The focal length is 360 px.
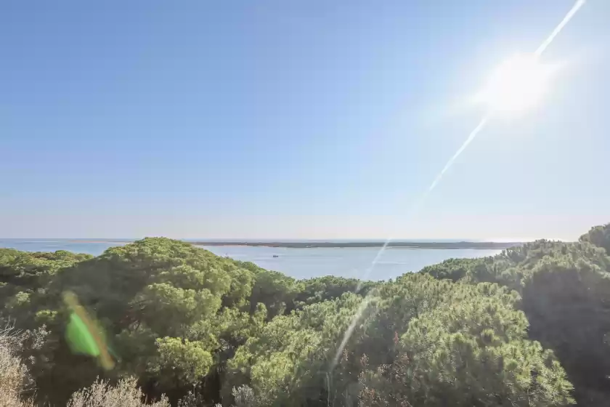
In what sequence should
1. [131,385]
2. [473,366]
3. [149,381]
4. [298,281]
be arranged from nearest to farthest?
[473,366]
[131,385]
[149,381]
[298,281]

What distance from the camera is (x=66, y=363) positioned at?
1247cm

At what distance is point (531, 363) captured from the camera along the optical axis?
18.2 feet

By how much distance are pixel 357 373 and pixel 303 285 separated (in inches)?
521

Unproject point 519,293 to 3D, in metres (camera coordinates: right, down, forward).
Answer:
(6.32, 2.64, 10.57)

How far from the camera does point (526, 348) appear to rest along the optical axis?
234 inches

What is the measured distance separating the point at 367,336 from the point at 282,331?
13.7 feet

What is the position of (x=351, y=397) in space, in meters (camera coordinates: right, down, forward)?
(0.95, 3.97, 7.36)

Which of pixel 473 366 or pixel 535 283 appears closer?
pixel 473 366

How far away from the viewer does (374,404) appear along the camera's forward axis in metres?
6.53

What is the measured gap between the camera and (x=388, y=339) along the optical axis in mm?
8383

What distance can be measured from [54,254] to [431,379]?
2893cm

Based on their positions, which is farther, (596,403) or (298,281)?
(298,281)

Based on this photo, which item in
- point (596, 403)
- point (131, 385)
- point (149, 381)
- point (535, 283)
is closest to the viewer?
point (596, 403)

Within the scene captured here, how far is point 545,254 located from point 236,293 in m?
12.9

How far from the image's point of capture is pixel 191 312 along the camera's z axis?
13297 millimetres

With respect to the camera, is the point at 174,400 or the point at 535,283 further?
the point at 174,400

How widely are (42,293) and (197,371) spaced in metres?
8.17

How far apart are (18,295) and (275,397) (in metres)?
13.0

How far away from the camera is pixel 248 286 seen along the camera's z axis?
688 inches

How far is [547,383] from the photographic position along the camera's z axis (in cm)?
535

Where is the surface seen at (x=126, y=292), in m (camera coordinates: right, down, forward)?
(-7.55, 3.77, 15.20)

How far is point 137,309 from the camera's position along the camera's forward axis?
1382cm
